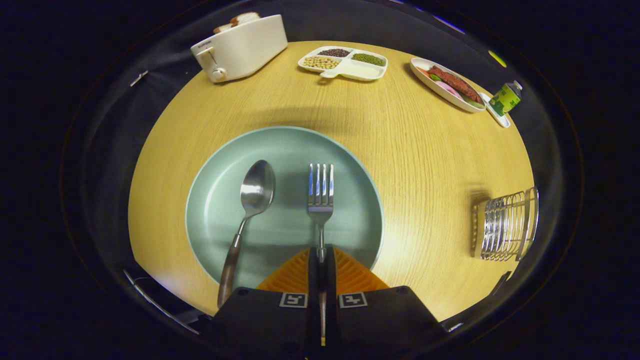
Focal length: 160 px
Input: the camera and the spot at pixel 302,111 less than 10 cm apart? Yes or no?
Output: No
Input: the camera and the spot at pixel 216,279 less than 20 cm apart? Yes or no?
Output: Yes
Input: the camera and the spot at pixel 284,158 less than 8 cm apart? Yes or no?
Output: No
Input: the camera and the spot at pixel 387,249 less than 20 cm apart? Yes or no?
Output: Yes
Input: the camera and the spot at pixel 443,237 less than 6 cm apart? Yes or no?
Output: No
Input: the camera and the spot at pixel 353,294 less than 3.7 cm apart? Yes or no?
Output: No
